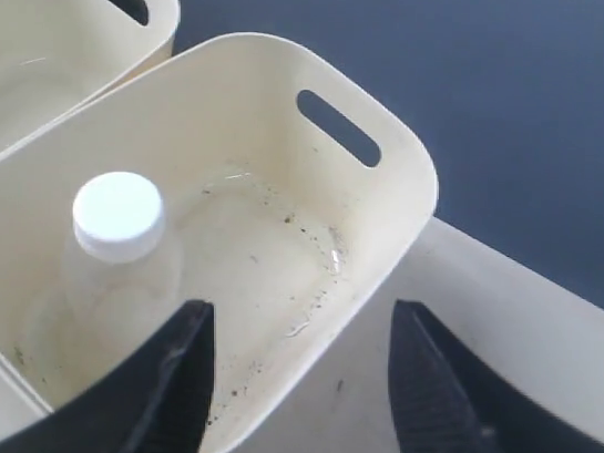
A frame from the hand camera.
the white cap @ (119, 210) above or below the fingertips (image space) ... Above.
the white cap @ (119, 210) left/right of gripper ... Left.
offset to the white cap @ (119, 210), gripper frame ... 0.086 m to the left, 0.024 m down, 0.134 m forward.
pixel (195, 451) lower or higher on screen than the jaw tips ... Lower.
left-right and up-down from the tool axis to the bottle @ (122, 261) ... 0.086 m to the left, 0.050 m down.
